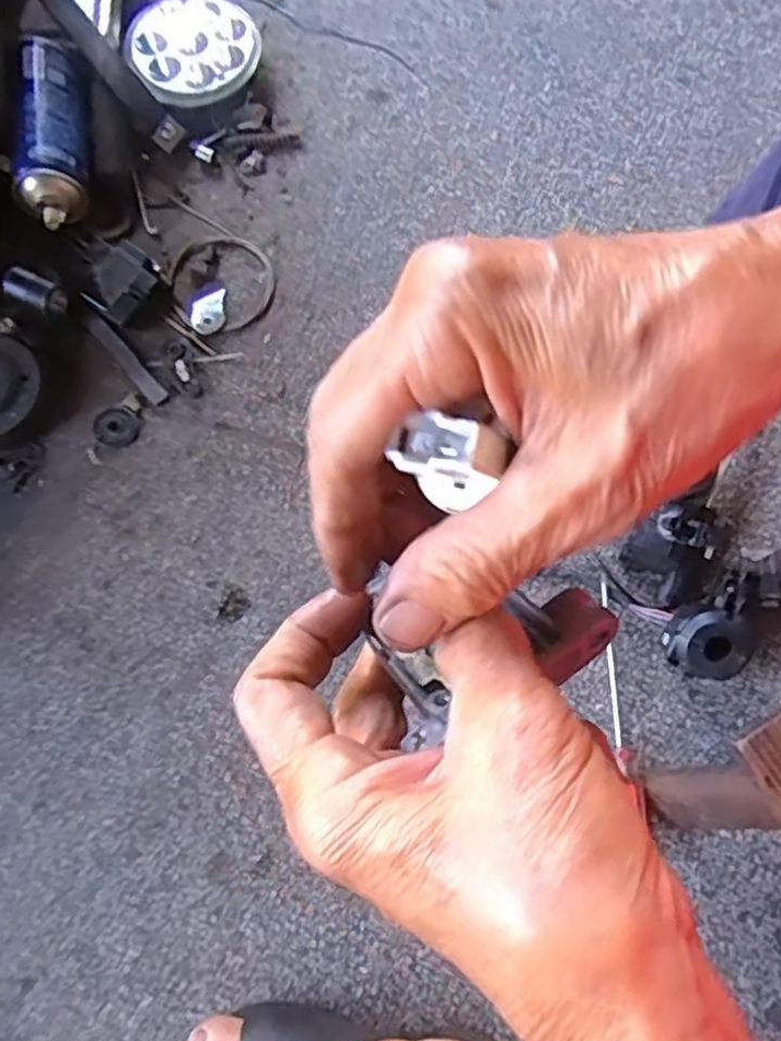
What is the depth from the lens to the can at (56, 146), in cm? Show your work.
Edges: (58, 40), (47, 229)
Physical size parallel to the image plane ≈ 17.9 cm
Size in the image = √((58 − 47)² + (229 − 40)²) = 189 px
Focal length ≈ 750 px
Distance = focal length × physical size ÷ size in the image = 750 × 17.9 ÷ 189 = 71.0 cm
